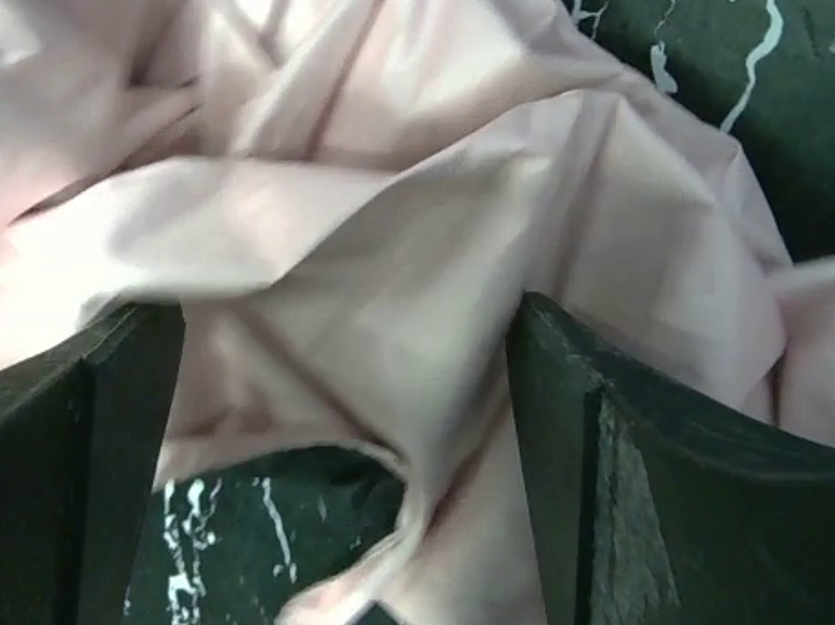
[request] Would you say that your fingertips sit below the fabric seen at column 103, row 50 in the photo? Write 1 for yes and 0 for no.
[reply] 1
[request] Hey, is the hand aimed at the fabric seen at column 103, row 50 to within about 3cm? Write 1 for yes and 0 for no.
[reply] 0
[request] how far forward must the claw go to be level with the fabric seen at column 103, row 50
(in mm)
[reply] approx. 27mm
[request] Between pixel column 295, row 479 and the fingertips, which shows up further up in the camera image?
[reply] the fingertips
